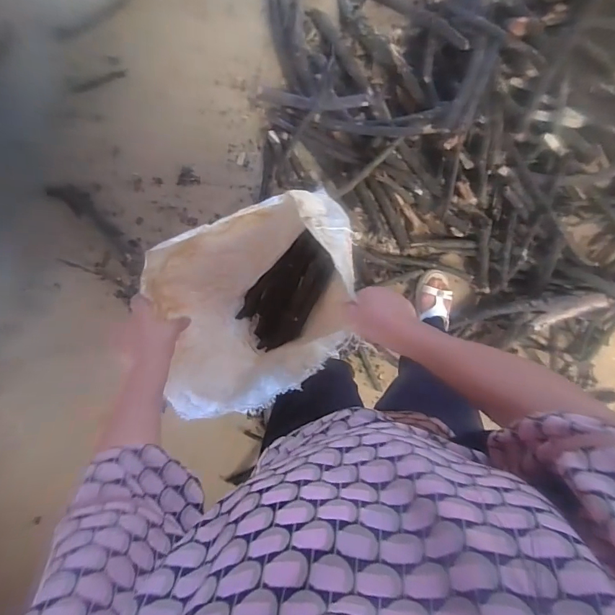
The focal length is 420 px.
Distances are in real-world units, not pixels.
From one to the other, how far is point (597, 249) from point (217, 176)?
3.609ft

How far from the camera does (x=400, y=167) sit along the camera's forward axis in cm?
114.6

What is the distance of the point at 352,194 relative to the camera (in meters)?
1.214

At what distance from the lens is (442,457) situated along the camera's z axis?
31.1cm

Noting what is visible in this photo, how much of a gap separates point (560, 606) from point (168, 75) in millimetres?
1433

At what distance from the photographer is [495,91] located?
1050 mm

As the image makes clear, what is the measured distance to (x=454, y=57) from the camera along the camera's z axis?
42.51 inches

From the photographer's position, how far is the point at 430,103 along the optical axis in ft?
3.672

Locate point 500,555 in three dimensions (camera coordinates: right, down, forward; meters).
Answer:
(0.098, 0.126, 0.215)

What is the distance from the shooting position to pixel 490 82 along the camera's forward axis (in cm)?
105.2

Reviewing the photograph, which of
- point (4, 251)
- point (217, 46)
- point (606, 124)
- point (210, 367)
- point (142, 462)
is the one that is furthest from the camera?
point (4, 251)

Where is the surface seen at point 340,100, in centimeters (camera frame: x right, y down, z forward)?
(9.0, -56.0, 114.6)

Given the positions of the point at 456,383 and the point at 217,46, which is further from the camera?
the point at 217,46

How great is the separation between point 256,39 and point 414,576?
1.355m

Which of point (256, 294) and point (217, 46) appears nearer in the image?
point (256, 294)

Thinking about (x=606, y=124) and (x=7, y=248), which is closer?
(x=606, y=124)

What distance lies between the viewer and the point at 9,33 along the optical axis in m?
1.240

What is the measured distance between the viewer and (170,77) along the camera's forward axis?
1.250 metres

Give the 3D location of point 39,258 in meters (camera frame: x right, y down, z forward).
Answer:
(-0.826, -0.150, 1.311)

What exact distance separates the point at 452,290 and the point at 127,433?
1.020 meters

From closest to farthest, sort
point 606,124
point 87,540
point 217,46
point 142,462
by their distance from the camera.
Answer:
1. point 87,540
2. point 142,462
3. point 606,124
4. point 217,46

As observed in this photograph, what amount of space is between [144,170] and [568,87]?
115.1cm

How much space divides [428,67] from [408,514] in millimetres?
1163
